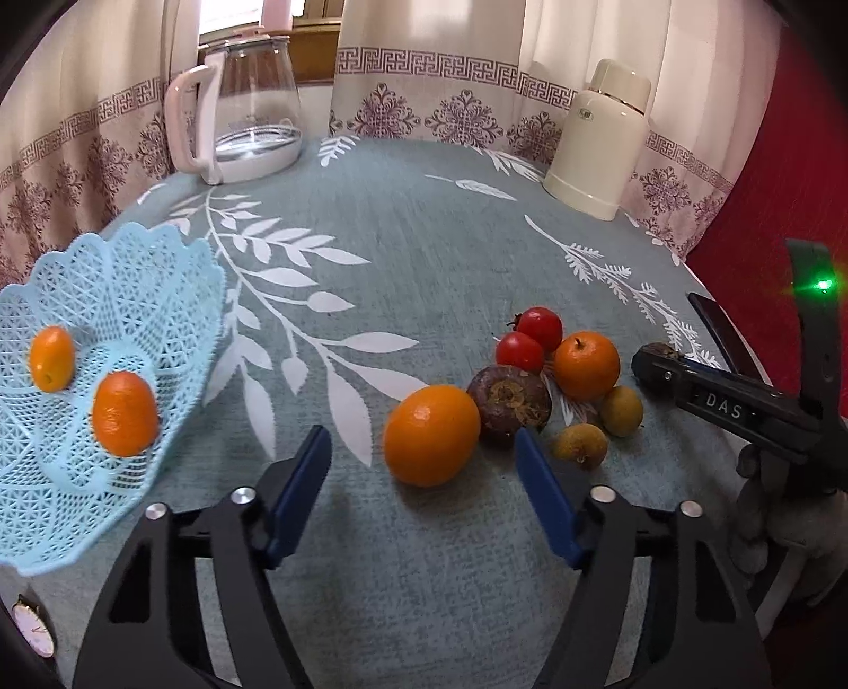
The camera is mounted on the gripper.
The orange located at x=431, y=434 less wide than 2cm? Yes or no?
no

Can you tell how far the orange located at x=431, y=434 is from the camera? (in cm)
roughly 11.5cm

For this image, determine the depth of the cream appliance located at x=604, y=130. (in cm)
roughly 31.2cm

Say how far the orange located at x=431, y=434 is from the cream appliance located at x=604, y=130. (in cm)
roughly 44.7cm

